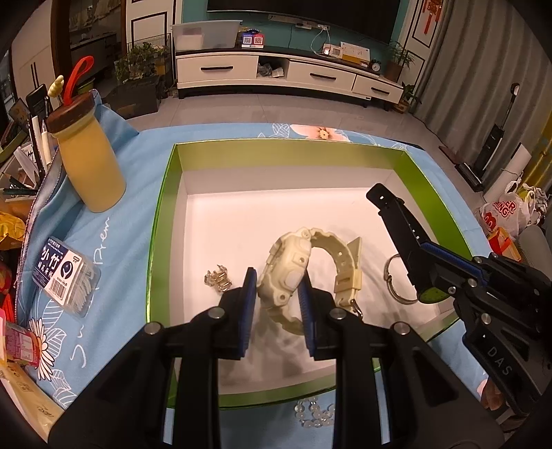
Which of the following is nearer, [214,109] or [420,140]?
[214,109]

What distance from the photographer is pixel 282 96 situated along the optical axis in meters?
1.52

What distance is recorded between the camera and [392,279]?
198mm

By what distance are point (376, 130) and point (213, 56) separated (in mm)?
1352

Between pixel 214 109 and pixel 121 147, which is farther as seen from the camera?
pixel 214 109

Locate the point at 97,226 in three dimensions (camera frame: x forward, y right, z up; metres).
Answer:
(0.186, -0.213, -0.009)

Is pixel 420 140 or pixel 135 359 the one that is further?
pixel 420 140

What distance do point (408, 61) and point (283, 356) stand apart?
8.446 feet

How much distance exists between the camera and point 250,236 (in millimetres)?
210

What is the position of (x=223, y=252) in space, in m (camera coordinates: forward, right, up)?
(0.194, -0.049, -0.032)

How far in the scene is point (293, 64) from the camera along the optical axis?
128.3 centimetres

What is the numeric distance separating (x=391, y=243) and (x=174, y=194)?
0.787ft

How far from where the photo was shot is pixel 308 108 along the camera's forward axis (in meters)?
1.44

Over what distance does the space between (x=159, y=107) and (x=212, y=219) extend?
60.80 inches

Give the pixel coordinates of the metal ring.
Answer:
(397,283)

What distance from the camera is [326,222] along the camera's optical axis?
0.766 feet

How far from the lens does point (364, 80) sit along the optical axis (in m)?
1.45

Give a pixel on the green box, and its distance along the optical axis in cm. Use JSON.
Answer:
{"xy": [162, 221], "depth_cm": 13.5}

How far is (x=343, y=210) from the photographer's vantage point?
0.811 feet
